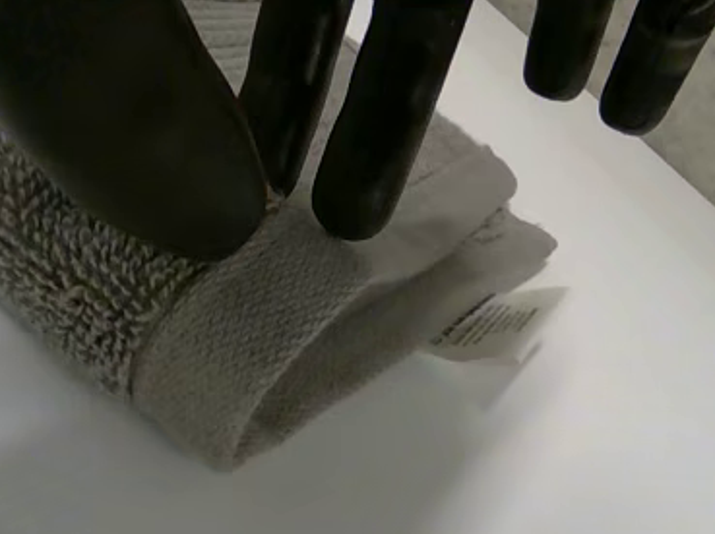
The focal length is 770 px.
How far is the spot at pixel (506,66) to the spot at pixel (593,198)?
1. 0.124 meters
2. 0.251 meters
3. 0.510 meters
1. 0.124 meters
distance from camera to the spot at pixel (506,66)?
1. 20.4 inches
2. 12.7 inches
1. 20.4 inches
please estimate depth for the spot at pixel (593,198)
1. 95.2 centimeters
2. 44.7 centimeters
2. 44.7 centimeters
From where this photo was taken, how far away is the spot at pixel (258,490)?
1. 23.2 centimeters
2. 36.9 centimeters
1. 23.2 centimeters
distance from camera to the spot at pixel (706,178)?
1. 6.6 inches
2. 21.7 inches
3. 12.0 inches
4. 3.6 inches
2. 21.7 inches
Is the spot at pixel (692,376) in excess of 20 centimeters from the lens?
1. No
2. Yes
2. Yes
